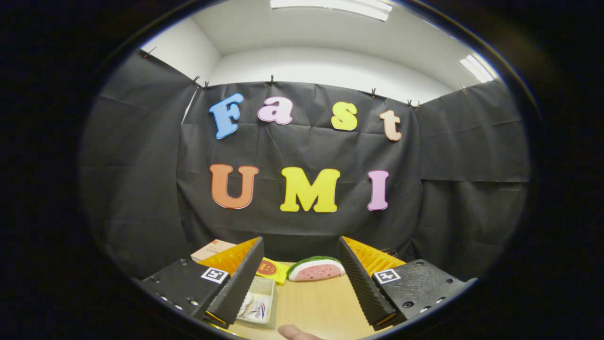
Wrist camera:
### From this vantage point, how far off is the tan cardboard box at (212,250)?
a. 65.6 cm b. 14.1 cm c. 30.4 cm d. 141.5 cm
a

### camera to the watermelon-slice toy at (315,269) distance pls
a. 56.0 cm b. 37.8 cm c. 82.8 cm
a

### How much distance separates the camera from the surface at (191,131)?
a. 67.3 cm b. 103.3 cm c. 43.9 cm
b

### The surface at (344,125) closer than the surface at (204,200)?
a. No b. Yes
a

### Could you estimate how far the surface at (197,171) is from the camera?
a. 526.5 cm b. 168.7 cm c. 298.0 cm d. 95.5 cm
d

